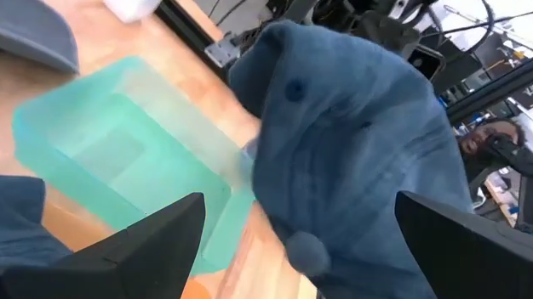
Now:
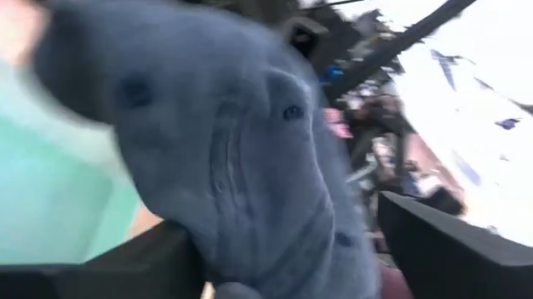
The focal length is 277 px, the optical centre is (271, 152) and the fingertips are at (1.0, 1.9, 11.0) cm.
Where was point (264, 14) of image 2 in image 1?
[383, 39]
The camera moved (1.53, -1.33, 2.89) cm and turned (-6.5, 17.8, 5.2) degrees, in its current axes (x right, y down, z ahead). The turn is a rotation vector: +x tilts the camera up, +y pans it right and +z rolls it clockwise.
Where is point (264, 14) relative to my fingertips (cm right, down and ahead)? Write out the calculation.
Same point in image 1: (383, 39)
Lens distortion: too large to triangulate
Estimated depth ≈ 24.6 cm
Right of the camera = (x − centre x) × depth / focal length = (264 − 271) × 24.6 / 277 = -0.6 cm
Down from the camera = (y − centre y) × depth / focal length = (14 − 152) × 24.6 / 277 = -12.3 cm
From the fingertips = (right, down, depth) − fingertips = (-0.6, -12.3, 24.6) − (1.0, 1.9, 11.0) = (-1.6, -14.2, 13.6) cm
Between the fingers? no
